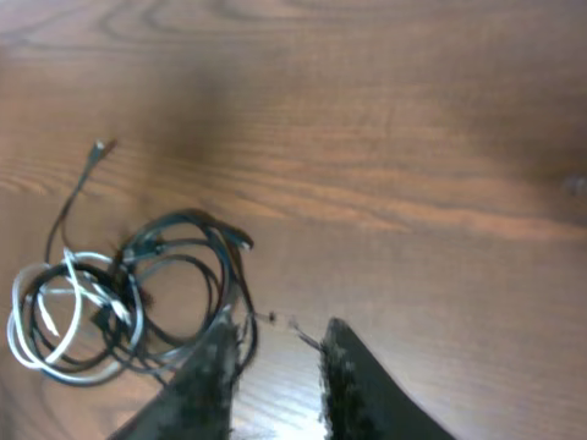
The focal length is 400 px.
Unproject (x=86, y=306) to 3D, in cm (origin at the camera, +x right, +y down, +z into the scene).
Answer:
(-23.1, 9.6, 42.8)

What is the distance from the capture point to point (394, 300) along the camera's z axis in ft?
1.02

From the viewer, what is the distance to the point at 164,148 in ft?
1.43

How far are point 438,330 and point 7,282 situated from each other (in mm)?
510

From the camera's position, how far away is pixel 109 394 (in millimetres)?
388

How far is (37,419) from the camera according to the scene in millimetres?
416

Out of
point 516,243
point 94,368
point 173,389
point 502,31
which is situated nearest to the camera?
point 173,389

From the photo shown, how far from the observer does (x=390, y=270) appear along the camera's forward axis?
317 millimetres

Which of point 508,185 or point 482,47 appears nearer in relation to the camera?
point 508,185

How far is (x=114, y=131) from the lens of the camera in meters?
0.48

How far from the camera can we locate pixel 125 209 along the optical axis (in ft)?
1.44

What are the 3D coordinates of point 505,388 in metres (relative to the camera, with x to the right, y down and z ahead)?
(0.141, 0.112, 0.272)

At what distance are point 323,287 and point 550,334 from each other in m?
0.16

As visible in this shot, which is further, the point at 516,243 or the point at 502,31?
the point at 502,31

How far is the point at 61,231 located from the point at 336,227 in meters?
0.35

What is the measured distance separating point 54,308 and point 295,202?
315mm

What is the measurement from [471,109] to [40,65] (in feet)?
1.96

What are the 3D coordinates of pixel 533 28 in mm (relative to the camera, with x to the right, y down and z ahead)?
(189, -151, 320)

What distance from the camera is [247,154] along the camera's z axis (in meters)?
0.39

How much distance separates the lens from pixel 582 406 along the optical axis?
0.838ft

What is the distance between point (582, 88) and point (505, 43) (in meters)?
0.07

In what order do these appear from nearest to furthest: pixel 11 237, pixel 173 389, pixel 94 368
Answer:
pixel 173 389
pixel 94 368
pixel 11 237

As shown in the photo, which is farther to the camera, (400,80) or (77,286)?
(77,286)
